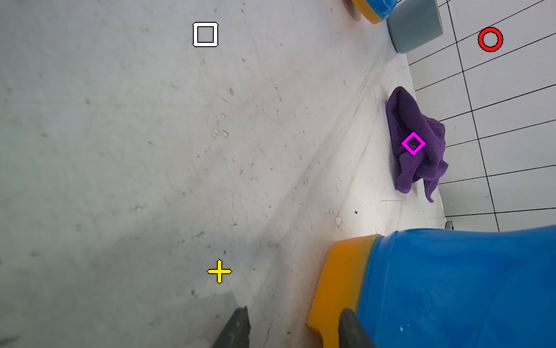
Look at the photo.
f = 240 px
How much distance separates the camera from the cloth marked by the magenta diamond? 30.5 centimeters.
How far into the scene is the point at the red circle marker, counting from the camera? 49.4 centimeters.
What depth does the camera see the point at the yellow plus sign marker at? 9.0 centimeters.
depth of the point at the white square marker 10.9 centimeters.
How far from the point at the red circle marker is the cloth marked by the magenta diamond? 39.4 centimeters.
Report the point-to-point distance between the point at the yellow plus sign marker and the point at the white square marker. 9.6 centimeters.
